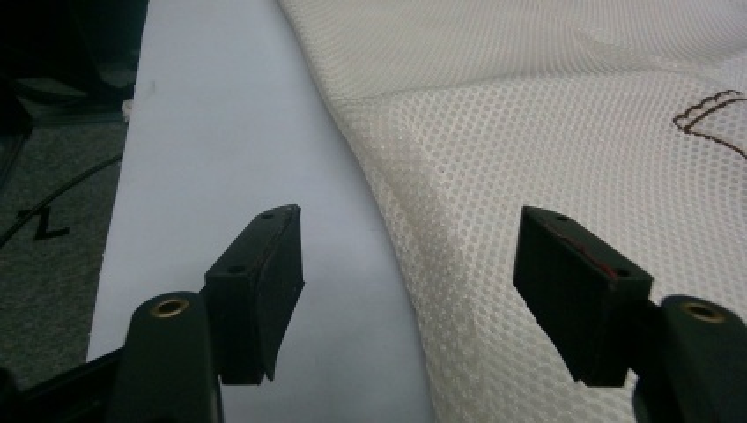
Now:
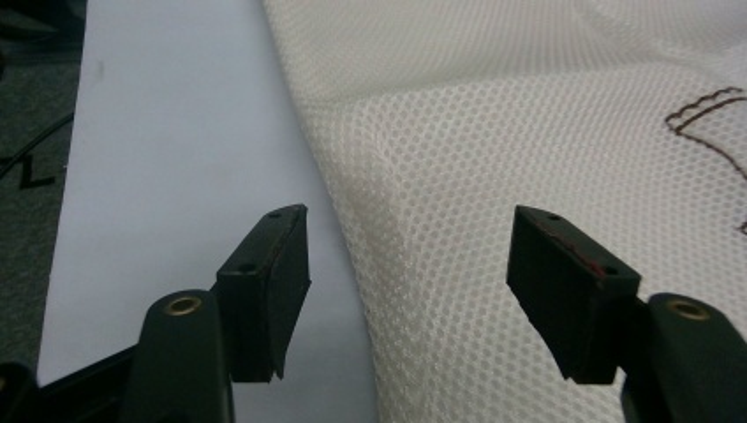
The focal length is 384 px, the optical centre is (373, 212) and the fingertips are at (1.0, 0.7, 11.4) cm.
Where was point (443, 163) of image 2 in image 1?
[473, 150]
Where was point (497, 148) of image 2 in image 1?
[521, 140]
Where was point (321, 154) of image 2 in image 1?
[360, 144]
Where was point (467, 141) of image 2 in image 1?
[494, 133]
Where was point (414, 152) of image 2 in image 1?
[446, 141]
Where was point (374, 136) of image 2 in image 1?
[409, 126]
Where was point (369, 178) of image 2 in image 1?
[408, 162]
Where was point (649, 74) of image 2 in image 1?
[653, 80]
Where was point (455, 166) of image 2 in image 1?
[484, 154]
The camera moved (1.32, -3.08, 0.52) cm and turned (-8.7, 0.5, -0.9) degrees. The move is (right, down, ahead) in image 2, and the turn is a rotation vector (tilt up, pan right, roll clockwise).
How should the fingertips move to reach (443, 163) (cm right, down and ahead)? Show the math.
Same point in image 1: (473, 150)
Lens distortion: small
With the camera's turn undone = (473, 150) rotated by (8.7, -0.5, 0.9) degrees = (475, 90)
Parallax in y = 90 - 163 = -73 px
Pixels from centre = 90 - 212 = -122 px
Depth = (focal length × move down - pixels from centre × move ahead) / parallax = (384 × (-3.08) - (-122) × 0.52) / (-73) = (-1182.72 - (-63.44)) / (-73) = -1119.28 / (-73) = 15.3 cm
Right of the camera = (x - centre x) × depth / focal length = (443 - 373) × 15.3 / 384 = 2.8 cm
Down from the camera = (y - centre y) × depth / focal length = (163 - 212) × 15.3 / 384 = -2.0 cm
From the fingertips = (right, down, depth) - fingertips = (2.8, -2.0, 15.3) - (1.0, 0.7, 11.4) = (1.8, -2.7, 3.9) cm
Would closing now pinch that exact spot? no
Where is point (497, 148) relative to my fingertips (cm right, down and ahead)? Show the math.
Same point in image 1: (521, 140)
Lens distortion: small
With the camera's turn undone = (521, 140) rotated by (8.7, -0.5, 0.9) degrees = (525, 80)
Parallax in y = 80 - 148 = -68 px
Pixels from centre = 80 - 212 = -132 px
Depth = (focal length × move down - pixels from centre × move ahead) / parallax = (384 × (-3.08) - (-132) × 0.52) / (-68) = (-1182.72 - (-68.64)) / (-68) = -1114.08 / (-68) = 16.4 cm
Right of the camera = (x - centre x) × depth / focal length = (497 - 373) × 16.4 / 384 = 5.3 cm
Down from the camera = (y - centre y) × depth / focal length = (148 - 212) × 16.4 / 384 = -2.7 cm
From the fingertips = (right, down, depth) - fingertips = (5.3, -2.7, 16.4) - (1.0, 0.7, 11.4) = (4.3, -3.4, 5.0) cm
Would closing now pinch that exact spot? no
